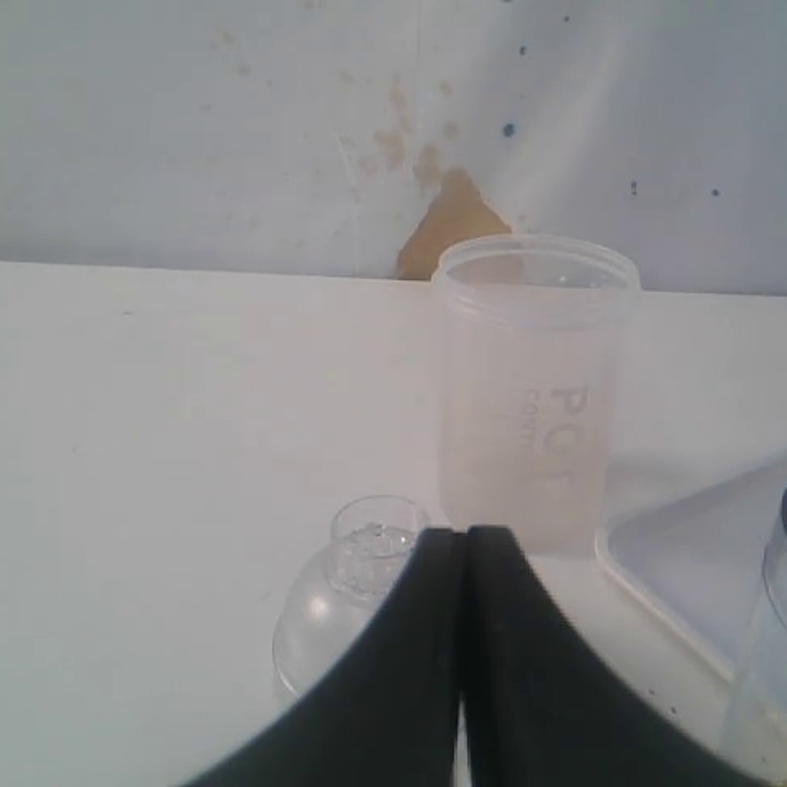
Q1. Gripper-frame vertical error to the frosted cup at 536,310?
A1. It's 3.1 cm down in the gripper's frame.

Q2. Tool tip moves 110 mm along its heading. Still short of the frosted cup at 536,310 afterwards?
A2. yes

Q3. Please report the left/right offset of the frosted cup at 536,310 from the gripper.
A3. About 3.5 cm right.

